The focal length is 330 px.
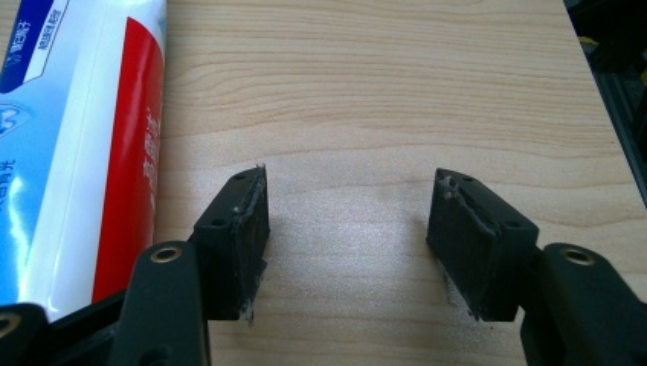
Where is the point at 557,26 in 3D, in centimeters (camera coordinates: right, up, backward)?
(11.6, 7.7, -16.2)

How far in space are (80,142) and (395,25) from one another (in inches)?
5.53

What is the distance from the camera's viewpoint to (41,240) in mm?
70

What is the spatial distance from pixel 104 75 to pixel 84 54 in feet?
0.04

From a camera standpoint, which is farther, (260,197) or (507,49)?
(507,49)

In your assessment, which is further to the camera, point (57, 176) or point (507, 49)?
point (507, 49)

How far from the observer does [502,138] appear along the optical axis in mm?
129

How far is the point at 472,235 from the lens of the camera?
73 millimetres

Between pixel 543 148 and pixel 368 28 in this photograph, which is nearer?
pixel 543 148

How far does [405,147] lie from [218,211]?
3.12 inches

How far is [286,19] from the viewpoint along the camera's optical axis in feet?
0.53

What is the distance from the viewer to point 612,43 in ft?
3.48

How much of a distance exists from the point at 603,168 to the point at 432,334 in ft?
0.30

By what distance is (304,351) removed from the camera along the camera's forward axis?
0.09 metres

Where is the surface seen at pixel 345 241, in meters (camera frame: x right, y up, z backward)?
(0.007, -0.019, -0.108)

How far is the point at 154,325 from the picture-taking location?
0.153ft

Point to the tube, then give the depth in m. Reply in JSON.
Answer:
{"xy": [75, 144], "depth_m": 0.085}

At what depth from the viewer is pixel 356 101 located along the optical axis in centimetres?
13.7
